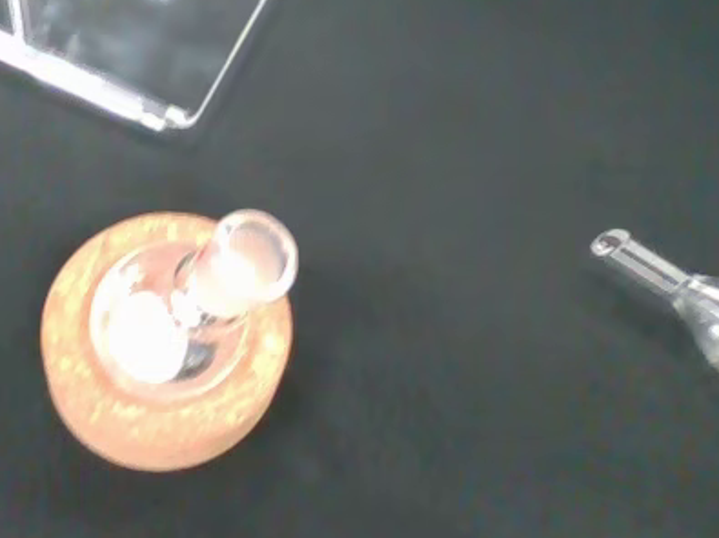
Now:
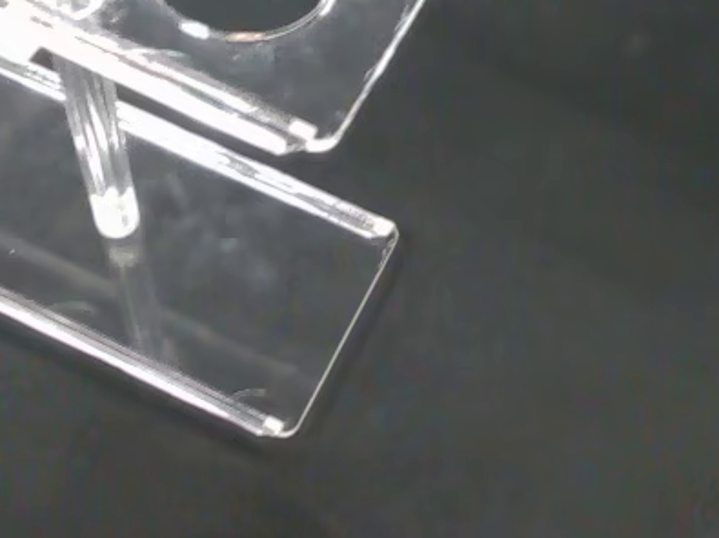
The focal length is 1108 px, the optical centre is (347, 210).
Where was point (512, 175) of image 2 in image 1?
out of view
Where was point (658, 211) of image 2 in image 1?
out of view
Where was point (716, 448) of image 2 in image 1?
[567, 142]
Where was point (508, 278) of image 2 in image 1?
[386, 2]
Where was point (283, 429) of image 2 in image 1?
[179, 123]
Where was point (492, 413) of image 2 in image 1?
[372, 113]
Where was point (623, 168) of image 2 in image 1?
out of view
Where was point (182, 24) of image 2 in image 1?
out of view
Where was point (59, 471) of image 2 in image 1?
out of view
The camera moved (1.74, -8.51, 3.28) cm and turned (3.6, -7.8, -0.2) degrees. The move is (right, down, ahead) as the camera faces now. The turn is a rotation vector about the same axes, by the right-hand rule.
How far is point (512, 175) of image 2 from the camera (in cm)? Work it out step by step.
In image 1: out of view, so can't triangulate
Depth by eye ≈ 45.5 cm
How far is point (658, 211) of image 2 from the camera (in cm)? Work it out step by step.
In image 1: out of view, so can't triangulate
Depth by eye ≈ 45.0 cm
